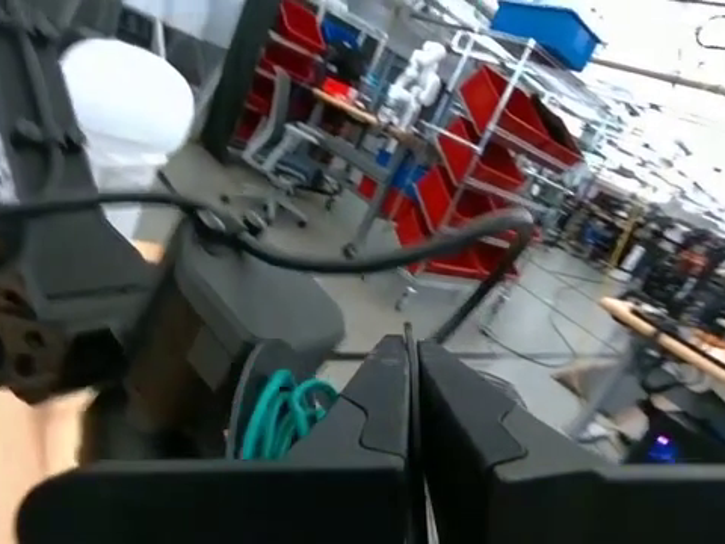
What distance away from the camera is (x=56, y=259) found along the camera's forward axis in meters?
0.223

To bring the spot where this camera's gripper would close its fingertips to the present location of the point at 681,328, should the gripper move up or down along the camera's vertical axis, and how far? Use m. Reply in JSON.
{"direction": "down", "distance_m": 0.218}

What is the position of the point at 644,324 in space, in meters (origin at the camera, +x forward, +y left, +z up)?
(1.927, -1.125, -0.209)

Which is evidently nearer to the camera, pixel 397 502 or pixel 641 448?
pixel 397 502

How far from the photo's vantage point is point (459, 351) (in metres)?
2.923

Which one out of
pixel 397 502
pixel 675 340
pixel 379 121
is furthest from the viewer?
pixel 379 121

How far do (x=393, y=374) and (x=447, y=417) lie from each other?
0.014m

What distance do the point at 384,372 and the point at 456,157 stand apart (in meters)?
2.998

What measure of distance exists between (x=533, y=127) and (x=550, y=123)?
0.826 feet

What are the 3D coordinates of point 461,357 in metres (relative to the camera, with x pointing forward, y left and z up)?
(2.838, -0.576, -0.499)

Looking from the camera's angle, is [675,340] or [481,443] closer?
[481,443]

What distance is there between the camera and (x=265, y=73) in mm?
4041

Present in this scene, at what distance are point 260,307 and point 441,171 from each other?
9.881 ft

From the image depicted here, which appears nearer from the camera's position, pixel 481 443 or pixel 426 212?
pixel 481 443

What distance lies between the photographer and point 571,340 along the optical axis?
3809 millimetres

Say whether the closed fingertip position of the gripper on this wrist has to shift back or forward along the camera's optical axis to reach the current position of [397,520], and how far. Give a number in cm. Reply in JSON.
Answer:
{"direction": "back", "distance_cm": 7.3}

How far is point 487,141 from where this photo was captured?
9.250ft

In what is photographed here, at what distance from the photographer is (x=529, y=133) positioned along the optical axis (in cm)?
296.3

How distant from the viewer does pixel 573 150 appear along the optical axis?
328.0cm

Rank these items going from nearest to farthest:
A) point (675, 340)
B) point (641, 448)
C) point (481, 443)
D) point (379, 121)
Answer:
point (481, 443), point (675, 340), point (641, 448), point (379, 121)

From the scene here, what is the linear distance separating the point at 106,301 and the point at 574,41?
3.002m

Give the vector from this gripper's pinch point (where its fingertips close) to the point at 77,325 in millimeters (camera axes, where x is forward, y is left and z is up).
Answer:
(88, 127, -3)

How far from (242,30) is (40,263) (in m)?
4.328

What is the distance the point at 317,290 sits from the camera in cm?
21.2

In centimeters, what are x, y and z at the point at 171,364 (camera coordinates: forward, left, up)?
(18.2, 7.1, -3.5)

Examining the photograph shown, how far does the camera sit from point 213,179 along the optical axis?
3834mm

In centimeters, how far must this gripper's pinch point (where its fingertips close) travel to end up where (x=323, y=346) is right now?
8.6
